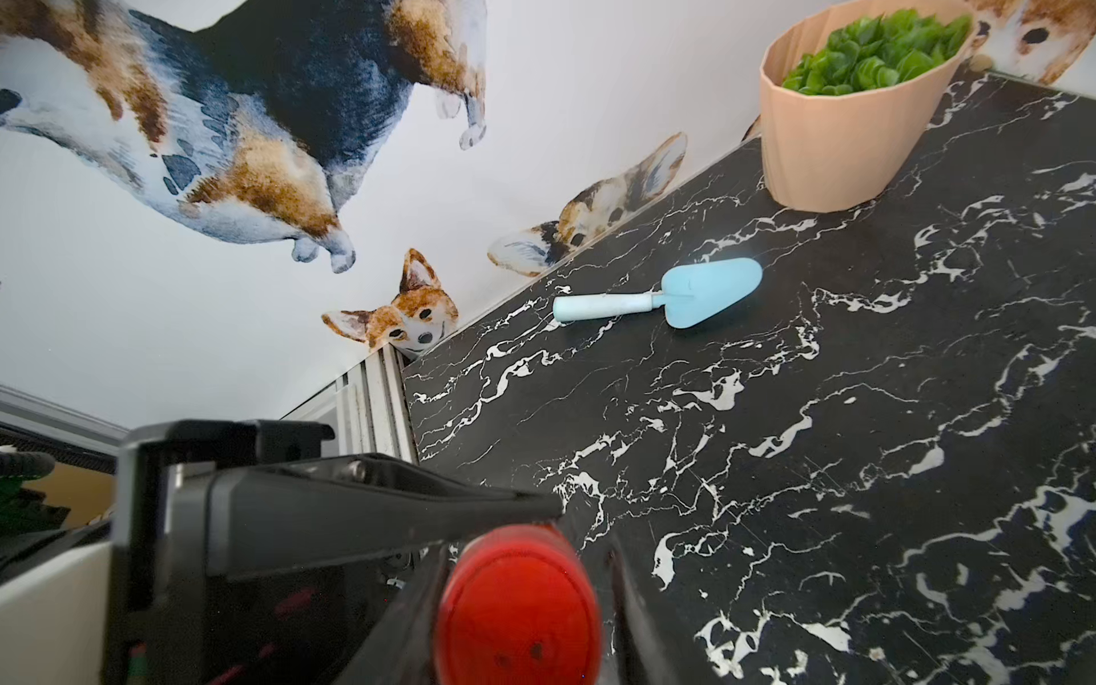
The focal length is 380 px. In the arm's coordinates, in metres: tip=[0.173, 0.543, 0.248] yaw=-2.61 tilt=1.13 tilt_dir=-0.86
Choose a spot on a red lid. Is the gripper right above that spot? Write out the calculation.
Red lid: at (515, 617)
Spot straight below the gripper: (534, 565)
Gap right in the image ≈ 0.002 m
Gap up in the image ≈ -0.010 m
Image right, in the arm's axes = (cos(yaw), sin(yaw)) = (cos(-2.61), sin(-2.61)) = (-0.862, -0.507)
Image up, in the arm's axes = (-sin(yaw), cos(yaw)) = (0.507, -0.862)
Move = gap right × image right + gap up × image up = 0.002 × (-0.862, -0.507) + (-0.010) × (0.507, -0.862) = (-0.007, 0.008) m
New position = tip + move = (0.173, 0.543) + (-0.007, 0.008) = (0.166, 0.551) m
Distance to move = √((-0.007)² + 0.008²) = 0.011 m
Lined up (within 0.02 m)? 0.011 < 0.02, so yes
